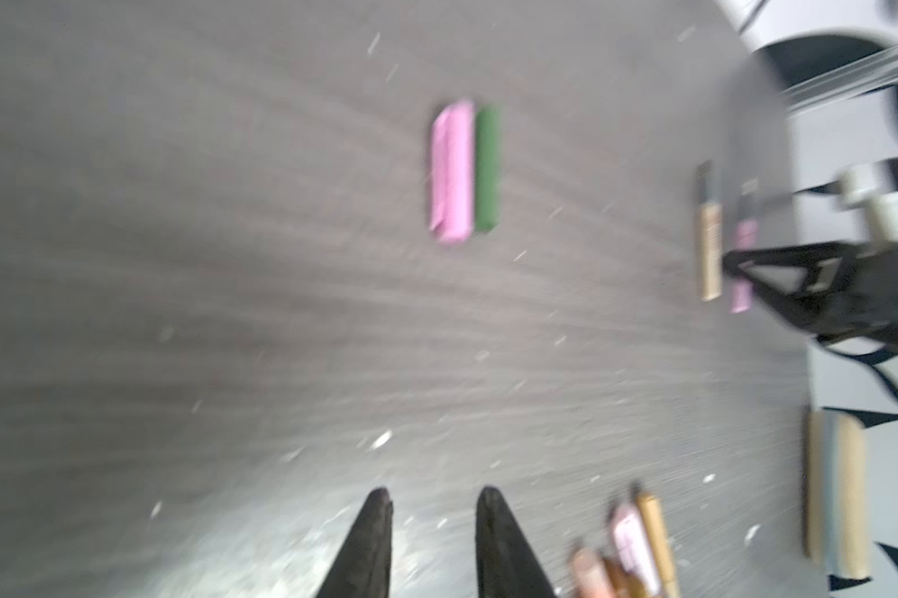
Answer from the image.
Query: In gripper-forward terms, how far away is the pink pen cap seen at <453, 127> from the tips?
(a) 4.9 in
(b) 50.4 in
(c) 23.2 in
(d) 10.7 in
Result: (a)
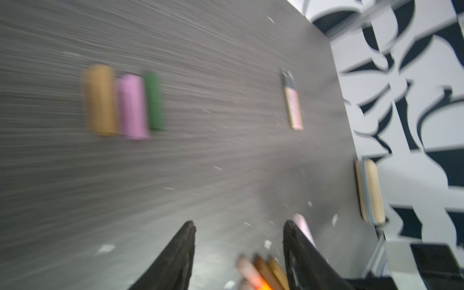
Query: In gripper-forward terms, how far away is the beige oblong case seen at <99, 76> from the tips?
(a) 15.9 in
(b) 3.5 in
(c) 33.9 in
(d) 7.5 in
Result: (b)
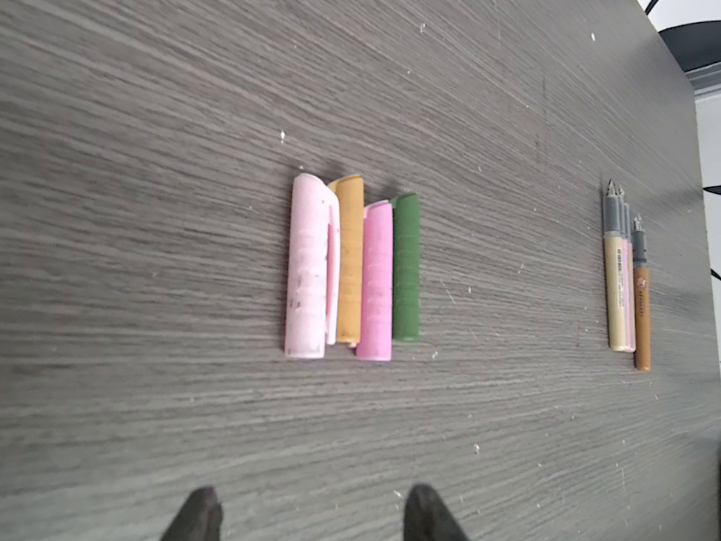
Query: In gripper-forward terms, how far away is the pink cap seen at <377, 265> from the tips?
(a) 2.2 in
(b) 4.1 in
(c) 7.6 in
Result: (b)
